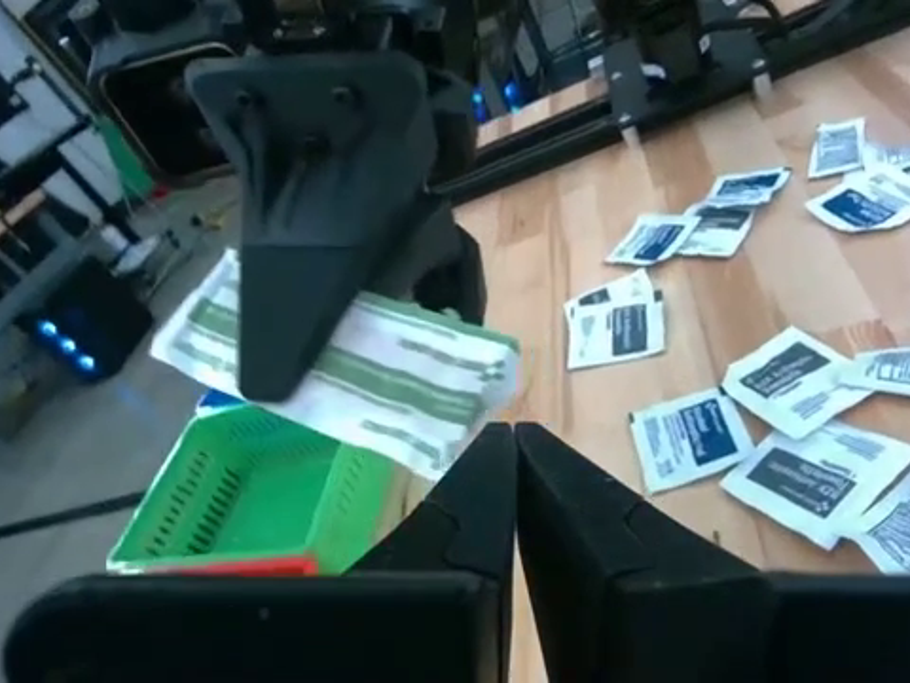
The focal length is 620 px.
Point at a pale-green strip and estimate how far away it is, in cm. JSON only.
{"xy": [452, 406], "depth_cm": 13.0}
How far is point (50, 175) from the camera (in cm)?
367.6
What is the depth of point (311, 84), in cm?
13.9
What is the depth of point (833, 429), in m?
0.259
